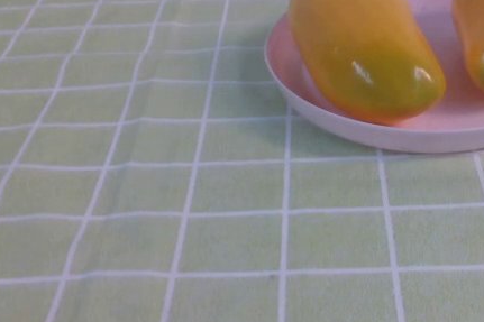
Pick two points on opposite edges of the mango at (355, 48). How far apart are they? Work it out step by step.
True size: about 6.3 cm
Opposite edges: (307, 72), (415, 19)
Size in the image = sqrt((415 - 307)^2 + (72 - 19)^2) = 120 px
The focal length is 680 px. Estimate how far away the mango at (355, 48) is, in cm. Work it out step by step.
Depth = focal length * true size / size in the image = 680 * 6.3 / 120 = 35.7 cm
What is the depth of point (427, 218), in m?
0.314
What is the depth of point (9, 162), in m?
0.371
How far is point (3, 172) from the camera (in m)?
0.364
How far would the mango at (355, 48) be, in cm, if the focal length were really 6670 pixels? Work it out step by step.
Depth = focal length * true size / size in the image = 6670 * 6.3 / 120 = 350.2 cm
